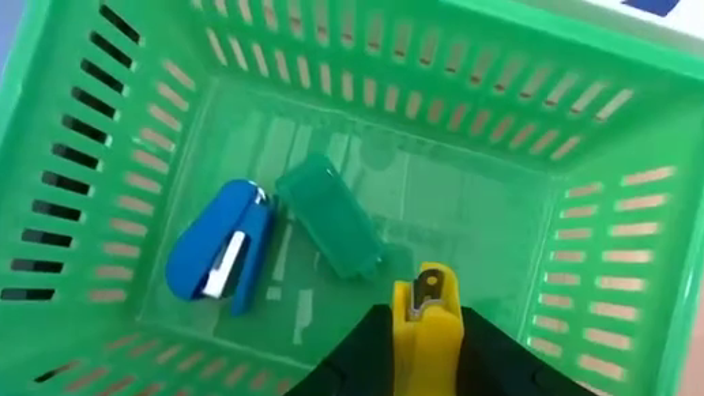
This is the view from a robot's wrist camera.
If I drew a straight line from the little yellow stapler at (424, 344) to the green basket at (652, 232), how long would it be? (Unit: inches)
About 2.4 in.
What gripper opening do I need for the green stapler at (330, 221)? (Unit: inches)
Somewhere near 0.7 in.
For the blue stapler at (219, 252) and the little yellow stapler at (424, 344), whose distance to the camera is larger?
That would be the blue stapler.
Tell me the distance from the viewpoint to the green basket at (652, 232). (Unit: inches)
The green basket at (652, 232) sits about 4.0 in away.
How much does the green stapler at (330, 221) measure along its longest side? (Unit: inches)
I'd guess 1.5 in.
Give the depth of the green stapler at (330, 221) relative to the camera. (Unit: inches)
Depth: 5.1 in.
